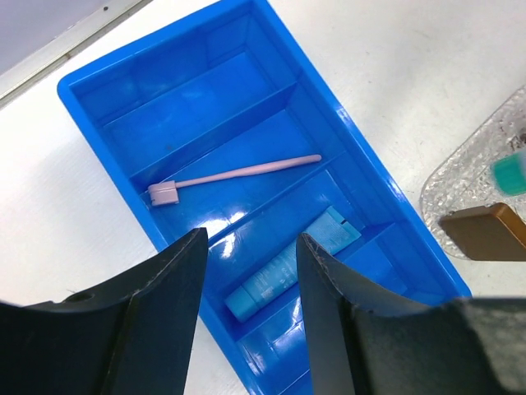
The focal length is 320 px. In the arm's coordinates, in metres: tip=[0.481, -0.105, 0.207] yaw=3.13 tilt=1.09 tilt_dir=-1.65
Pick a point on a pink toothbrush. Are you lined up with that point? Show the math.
Pink toothbrush: pixel (163, 193)
Going straight down, the gripper lands at: (232, 253)
Gap right in the picture ≈ -0.071 m
Gap up in the picture ≈ 0.055 m
Picture right, in the arm's axes = (cos(yaw), sin(yaw)) = (cos(3.13), sin(3.13)) = (-1.000, 0.012)
Picture up, in the arm's axes = (-sin(yaw), cos(yaw)) = (-0.012, -1.000)
Move = gap right × picture right + gap up × picture up = -0.071 × (-1.000, 0.012) + 0.055 × (-0.012, -1.000) = (0.070, -0.056) m
Target = tip + move = (0.481, -0.105) + (0.070, -0.056) = (0.551, -0.161) m
Length of the move = √(0.070² + (-0.056)²) = 0.090 m
Lined up (within 0.02 m)? 0.090 ≥ 0.02, so no
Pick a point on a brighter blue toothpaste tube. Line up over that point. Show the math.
Brighter blue toothpaste tube: pixel (331, 230)
Going straight down, the gripper lands at: (232, 253)
Gap right in the picture ≈ 0.100 m
Gap up in the picture ≈ 0.024 m
Picture right, in the arm's axes = (cos(yaw), sin(yaw)) = (cos(3.13), sin(3.13)) = (-1.000, 0.012)
Picture up, in the arm's axes = (-sin(yaw), cos(yaw)) = (-0.012, -1.000)
Move = gap right × picture right + gap up × picture up = 0.100 × (-1.000, 0.012) + 0.024 × (-0.012, -1.000) = (-0.100, -0.023) m
Target = tip + move = (0.481, -0.105) + (-0.100, -0.023) = (0.381, -0.128) m
Length of the move = √((-0.100)² + (-0.023)²) = 0.103 m
Lined up already (within 0.02 m)? 0.103 ≥ 0.02, so no
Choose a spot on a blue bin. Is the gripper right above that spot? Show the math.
Blue bin: pixel (218, 92)
Going straight down, the gripper lands at: (232, 253)
Gap right in the picture ≈ -0.022 m
Gap up in the picture ≈ 0.176 m
Picture right, in the arm's axes = (cos(yaw), sin(yaw)) = (cos(3.13), sin(3.13)) = (-1.000, 0.012)
Picture up, in the arm's axes = (-sin(yaw), cos(yaw)) = (-0.012, -1.000)
Move = gap right × picture right + gap up × picture up = -0.022 × (-1.000, 0.012) + 0.176 × (-0.012, -1.000) = (0.020, -0.176) m
Target = tip + move = (0.481, -0.105) + (0.020, -0.176) = (0.501, -0.281) m
Length of the move = √(0.020² + (-0.176)²) = 0.177 m
Lined up (within 0.02 m)? 0.177 ≥ 0.02, so no
